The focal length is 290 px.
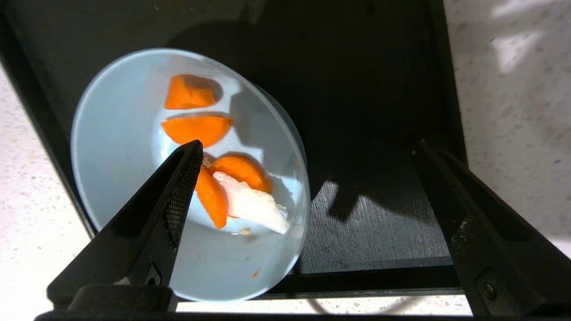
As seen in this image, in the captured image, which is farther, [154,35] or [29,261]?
[29,261]

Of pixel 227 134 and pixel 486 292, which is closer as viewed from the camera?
pixel 486 292

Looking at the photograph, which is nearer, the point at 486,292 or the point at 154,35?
the point at 486,292

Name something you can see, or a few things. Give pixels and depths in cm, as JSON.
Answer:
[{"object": "black tray", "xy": [374, 89], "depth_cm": 14.1}, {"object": "pale blue bowl", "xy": [121, 134], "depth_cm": 14.6}, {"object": "scraps", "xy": [198, 129], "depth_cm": 14.8}]

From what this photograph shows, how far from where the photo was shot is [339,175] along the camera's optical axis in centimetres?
16.0

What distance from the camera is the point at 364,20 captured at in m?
0.134

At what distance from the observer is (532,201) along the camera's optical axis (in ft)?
0.452

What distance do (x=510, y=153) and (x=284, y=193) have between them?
0.361ft

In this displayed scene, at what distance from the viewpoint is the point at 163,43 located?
166mm

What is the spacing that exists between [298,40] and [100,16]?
0.125 m

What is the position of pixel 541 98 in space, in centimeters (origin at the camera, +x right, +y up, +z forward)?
(11.3, 2.8, 12.5)

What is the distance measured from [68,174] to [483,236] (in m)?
0.236

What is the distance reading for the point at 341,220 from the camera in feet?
0.549

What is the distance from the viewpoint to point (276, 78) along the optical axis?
0.505 feet

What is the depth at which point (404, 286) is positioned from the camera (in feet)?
0.517

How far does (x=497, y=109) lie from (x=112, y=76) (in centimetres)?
17.5

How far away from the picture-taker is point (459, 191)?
0.087 metres

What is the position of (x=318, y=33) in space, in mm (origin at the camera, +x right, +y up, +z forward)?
(16, 63, 141)
